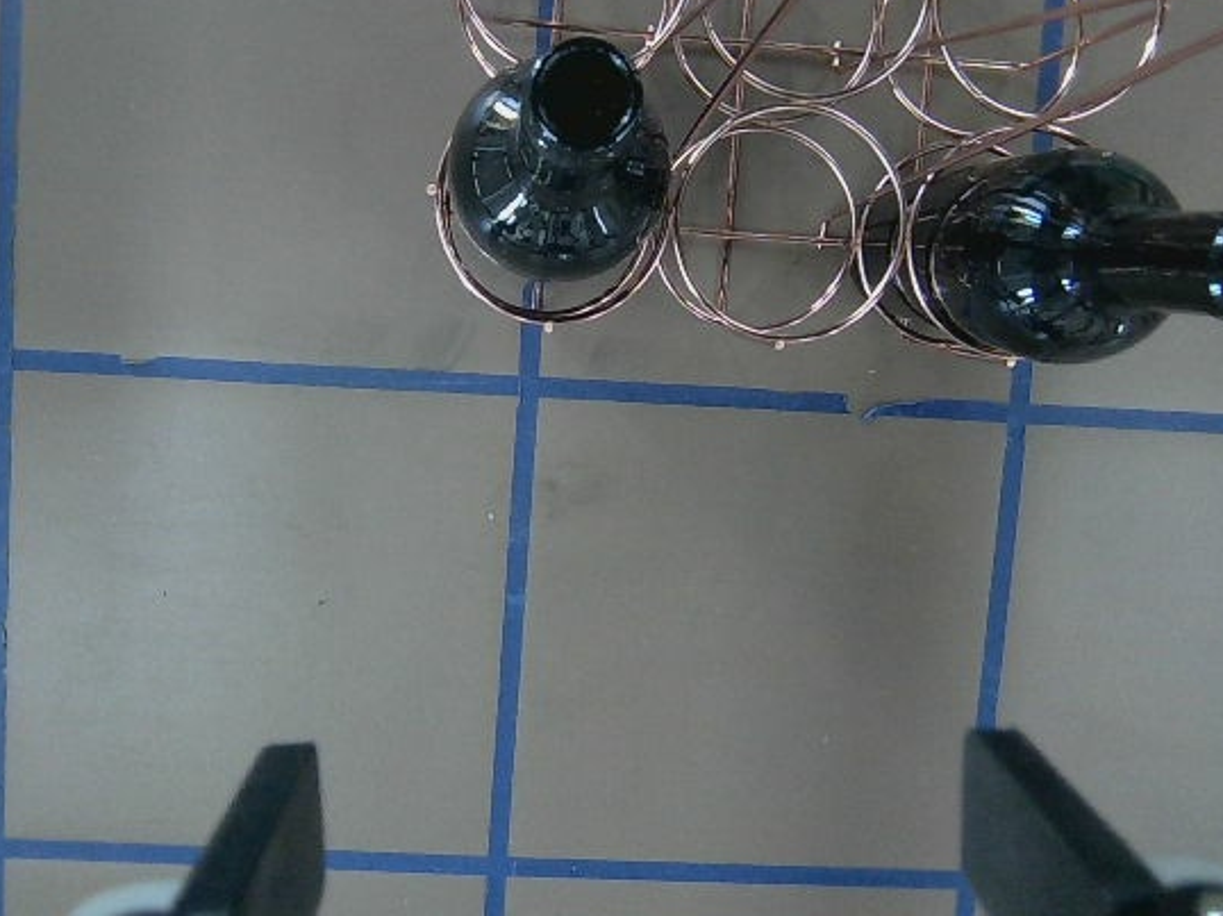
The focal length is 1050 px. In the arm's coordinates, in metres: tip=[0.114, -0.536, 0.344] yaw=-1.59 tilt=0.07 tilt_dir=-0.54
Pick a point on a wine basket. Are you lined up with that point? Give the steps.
Wine basket: at (778, 237)
Where the gripper would land: (561, 469)
Gap right in the picture ~ 0.103 m
Gap up in the picture ~ 0.109 m
Picture right, in the arm's axes = (cos(yaw), sin(yaw)) = (cos(-1.59), sin(-1.59)) = (-0.019, -1.000)
Picture up, in the arm's axes = (-sin(yaw), cos(yaw)) = (1.000, -0.019)
Move = gap right * picture right + gap up * picture up = 0.103 * (-0.019, -1.000) + 0.109 * (1.000, -0.019) = (0.107, -0.105) m
New position = tip + move = (0.114, -0.536) + (0.107, -0.105) = (0.221, -0.641) m
Distance to move = sqrt(0.107**2 + (-0.105)**2) = 0.150 m
Lined up (within 0.02 m)? 0.150 >= 0.02, so no
